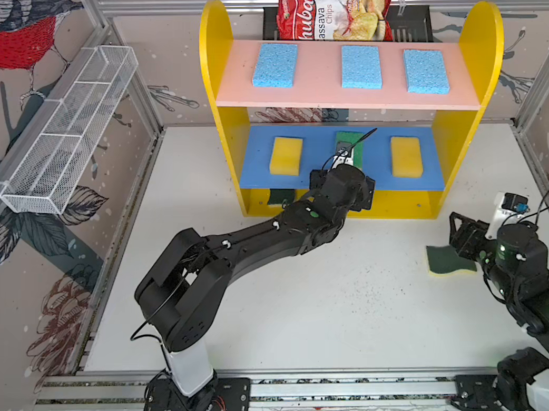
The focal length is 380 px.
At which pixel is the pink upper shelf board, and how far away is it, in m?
(317, 83), 0.740 m
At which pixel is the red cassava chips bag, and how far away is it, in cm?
(361, 14), 87.7 cm
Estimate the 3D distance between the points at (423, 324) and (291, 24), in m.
0.744
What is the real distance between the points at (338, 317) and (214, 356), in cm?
27.9
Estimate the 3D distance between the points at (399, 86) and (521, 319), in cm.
43.6
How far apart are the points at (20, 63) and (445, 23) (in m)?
0.969
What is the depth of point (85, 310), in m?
0.906
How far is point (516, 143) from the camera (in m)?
1.184
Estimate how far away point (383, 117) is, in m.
1.263
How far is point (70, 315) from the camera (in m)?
0.860
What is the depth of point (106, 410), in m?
0.748
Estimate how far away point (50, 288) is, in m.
0.808
